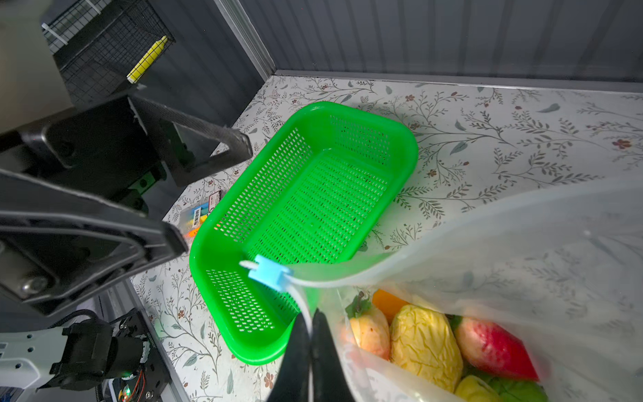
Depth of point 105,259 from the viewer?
Approximately 9.9 cm.

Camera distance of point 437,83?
Approximately 47.5 cm.

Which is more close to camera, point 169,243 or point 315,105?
Point 169,243.

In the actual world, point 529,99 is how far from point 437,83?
Approximately 15.2 cm.

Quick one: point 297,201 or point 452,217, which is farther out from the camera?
Point 297,201.

